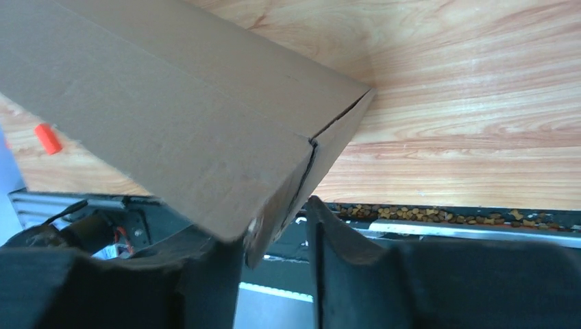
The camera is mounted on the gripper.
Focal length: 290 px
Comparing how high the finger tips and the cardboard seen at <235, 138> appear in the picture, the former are lower.
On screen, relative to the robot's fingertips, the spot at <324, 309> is lower.
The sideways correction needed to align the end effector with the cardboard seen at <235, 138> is 1.5 centimeters left.
